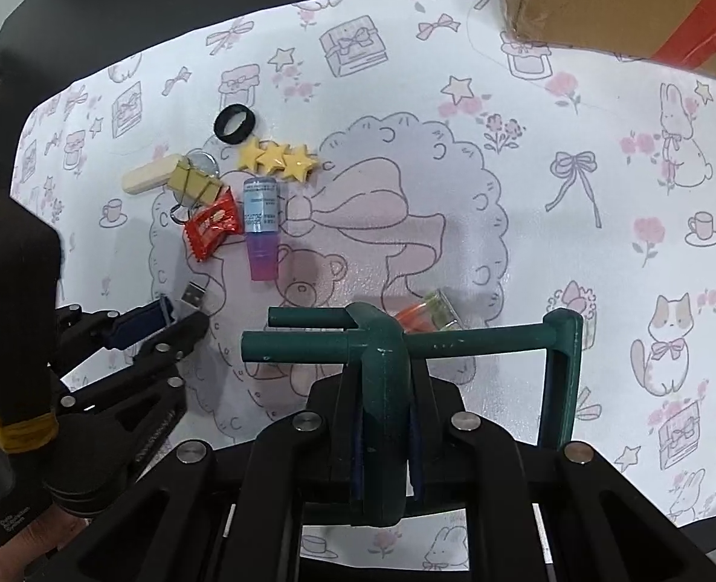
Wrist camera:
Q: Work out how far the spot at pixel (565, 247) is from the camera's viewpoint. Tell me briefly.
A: It's roughly 18.4 centimeters from the lens.
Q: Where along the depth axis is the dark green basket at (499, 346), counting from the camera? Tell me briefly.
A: 11.1 centimeters or so.
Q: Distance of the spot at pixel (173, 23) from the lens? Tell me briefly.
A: About 22.6 centimeters from the camera.
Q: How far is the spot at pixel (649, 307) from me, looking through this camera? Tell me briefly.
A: It's 17.4 centimeters away.
